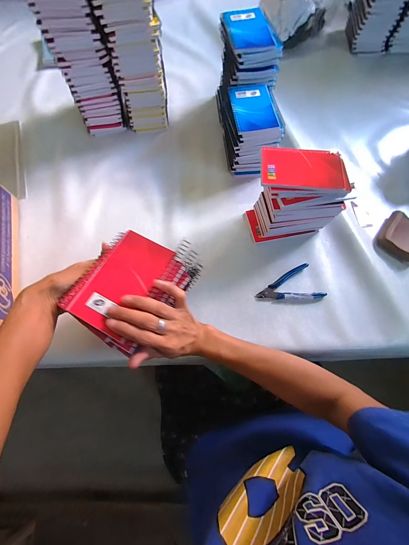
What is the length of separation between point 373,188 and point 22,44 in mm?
1123

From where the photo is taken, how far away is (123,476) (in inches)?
44.44

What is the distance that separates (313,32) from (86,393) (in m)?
1.723

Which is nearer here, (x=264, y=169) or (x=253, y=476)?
(x=253, y=476)

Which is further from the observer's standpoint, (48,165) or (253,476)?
(48,165)

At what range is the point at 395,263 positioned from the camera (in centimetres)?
46.1

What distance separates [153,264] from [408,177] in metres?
0.613

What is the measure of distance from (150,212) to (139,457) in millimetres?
1292

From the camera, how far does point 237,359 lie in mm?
342

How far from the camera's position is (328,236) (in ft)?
1.591

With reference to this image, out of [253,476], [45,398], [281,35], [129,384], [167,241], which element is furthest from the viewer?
[129,384]

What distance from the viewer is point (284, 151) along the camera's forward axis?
0.388m

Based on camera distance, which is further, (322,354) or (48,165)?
(48,165)

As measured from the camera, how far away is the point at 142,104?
54.6cm

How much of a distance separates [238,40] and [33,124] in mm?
543

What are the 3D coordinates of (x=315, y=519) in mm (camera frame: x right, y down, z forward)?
(95, 213, 200)

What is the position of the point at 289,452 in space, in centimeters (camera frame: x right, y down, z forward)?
(11.7, 24.8, 32.0)

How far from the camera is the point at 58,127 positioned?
606 mm

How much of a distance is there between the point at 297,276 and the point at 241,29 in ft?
1.669

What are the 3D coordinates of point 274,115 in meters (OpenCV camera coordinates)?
(0.137, -0.307, 0.454)

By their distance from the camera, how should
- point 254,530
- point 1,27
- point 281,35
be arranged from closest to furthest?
point 254,530 → point 281,35 → point 1,27

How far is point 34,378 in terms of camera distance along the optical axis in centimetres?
101.5

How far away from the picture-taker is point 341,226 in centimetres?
48.8
